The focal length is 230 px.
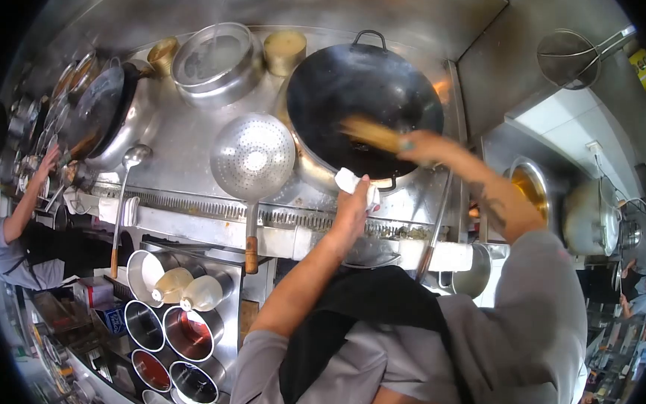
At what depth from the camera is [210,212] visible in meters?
0.71

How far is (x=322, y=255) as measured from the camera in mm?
411

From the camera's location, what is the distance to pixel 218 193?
718 millimetres

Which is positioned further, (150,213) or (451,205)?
(451,205)

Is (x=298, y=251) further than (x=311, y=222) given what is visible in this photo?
No

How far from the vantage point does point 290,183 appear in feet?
2.45

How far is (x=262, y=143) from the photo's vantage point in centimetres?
68.8

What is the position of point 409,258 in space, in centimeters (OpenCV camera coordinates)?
(25.9, 16.7, 63.7)

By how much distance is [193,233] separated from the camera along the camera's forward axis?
2.078ft

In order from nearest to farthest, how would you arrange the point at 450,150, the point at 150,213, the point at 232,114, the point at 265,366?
the point at 265,366 → the point at 450,150 → the point at 150,213 → the point at 232,114

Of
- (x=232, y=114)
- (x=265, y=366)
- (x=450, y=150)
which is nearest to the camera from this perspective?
(x=265, y=366)

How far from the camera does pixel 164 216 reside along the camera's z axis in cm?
62.2

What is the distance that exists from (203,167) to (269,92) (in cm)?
36.2

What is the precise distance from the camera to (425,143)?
1.519 ft

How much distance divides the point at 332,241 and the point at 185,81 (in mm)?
742

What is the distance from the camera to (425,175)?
77.8cm

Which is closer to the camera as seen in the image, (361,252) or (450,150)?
(450,150)

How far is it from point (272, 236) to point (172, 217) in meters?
0.34

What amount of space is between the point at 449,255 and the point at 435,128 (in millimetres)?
404

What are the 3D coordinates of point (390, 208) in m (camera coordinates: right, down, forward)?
(0.230, 0.022, 0.757)

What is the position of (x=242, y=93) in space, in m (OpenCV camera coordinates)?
(-0.310, -0.414, 0.772)

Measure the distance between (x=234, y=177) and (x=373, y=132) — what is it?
0.42 m

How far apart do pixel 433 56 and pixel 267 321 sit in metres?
1.12
